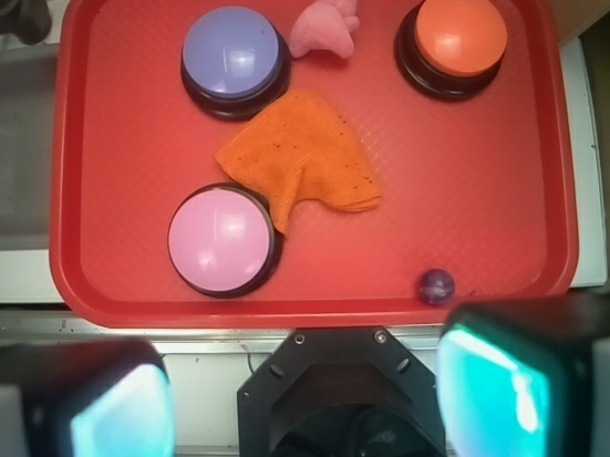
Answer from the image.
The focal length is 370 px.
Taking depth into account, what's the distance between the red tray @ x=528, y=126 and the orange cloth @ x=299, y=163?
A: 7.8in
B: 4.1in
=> A
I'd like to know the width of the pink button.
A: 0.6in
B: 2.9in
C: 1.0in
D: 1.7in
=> B
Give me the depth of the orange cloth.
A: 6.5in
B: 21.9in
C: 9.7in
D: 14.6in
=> C
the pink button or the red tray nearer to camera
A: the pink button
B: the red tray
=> A
